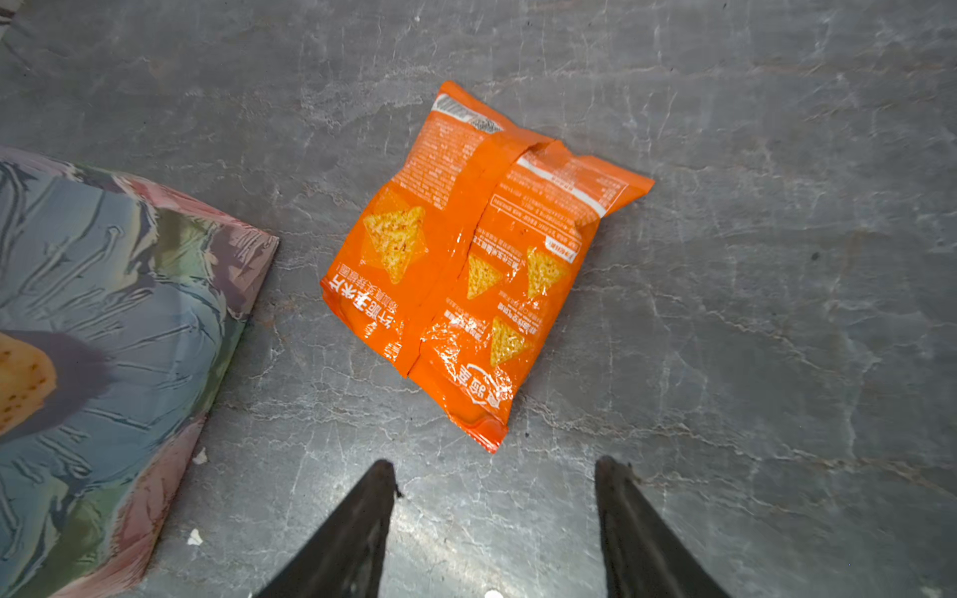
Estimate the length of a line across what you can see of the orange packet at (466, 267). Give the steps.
True span: about 14.0 cm
Edge pixels: (403, 375), (544, 136)
Span in the image = sqrt((544 - 403)^2 + (375 - 136)^2) = 277 px
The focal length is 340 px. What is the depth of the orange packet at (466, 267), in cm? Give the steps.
Distance = focal length * true span / span in the image = 340 * 14.0 / 277 = 17.2 cm
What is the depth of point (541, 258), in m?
0.15
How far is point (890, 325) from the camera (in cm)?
14.0
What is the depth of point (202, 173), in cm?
25.4
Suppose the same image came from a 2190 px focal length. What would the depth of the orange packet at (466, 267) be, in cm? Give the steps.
Distance = focal length * true span / span in the image = 2190 * 14.0 / 277 = 110.7 cm
